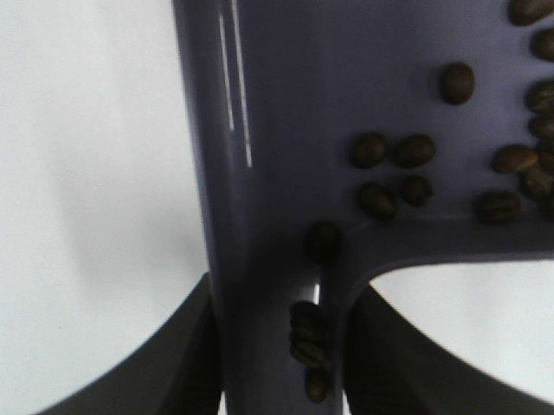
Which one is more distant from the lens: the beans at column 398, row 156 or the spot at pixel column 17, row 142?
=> The spot at pixel column 17, row 142 is more distant.
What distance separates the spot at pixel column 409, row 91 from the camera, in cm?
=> It's about 11.6 centimetres away.
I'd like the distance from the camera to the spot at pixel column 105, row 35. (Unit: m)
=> 0.151 metres.
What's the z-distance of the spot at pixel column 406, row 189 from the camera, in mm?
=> Approximately 121 millimetres.
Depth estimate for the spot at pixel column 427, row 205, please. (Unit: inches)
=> 4.8 inches or so.
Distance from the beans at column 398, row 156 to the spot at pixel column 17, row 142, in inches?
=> They're about 5.3 inches apart.
